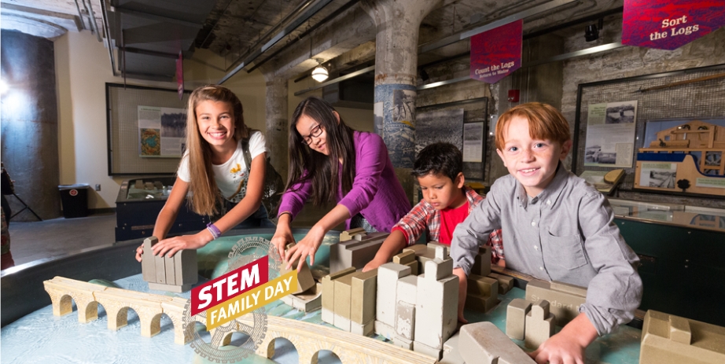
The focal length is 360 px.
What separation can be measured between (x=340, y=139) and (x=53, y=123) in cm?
718

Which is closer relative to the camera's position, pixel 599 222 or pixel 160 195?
pixel 599 222

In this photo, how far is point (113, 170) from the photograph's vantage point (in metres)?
7.16

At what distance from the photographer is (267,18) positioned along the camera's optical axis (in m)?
6.36

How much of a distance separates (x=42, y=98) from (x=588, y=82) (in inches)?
344

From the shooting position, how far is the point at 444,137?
25.3ft

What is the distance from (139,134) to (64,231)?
2515 mm

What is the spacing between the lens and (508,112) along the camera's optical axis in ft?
3.45

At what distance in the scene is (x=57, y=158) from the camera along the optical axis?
6.51 m

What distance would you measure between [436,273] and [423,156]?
1.09 m

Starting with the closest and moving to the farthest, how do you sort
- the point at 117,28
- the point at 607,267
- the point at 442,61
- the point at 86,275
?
1. the point at 607,267
2. the point at 86,275
3. the point at 117,28
4. the point at 442,61

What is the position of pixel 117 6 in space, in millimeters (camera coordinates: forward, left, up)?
(3543, 2405, 1722)

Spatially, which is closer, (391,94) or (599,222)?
(599,222)

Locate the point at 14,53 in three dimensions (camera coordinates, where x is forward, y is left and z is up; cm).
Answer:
(579, 559, 206)

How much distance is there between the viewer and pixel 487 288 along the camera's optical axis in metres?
1.00

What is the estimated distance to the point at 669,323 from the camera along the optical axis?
69 cm

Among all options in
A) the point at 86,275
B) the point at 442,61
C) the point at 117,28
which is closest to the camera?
the point at 86,275

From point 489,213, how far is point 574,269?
300 millimetres

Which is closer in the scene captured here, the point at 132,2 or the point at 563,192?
the point at 563,192

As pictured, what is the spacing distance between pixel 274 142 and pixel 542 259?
7735 millimetres

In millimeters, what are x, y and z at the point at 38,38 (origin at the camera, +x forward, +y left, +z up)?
(6090, 5474, 2415)

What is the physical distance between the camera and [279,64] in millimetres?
8078

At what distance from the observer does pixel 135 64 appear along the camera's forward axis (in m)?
6.12
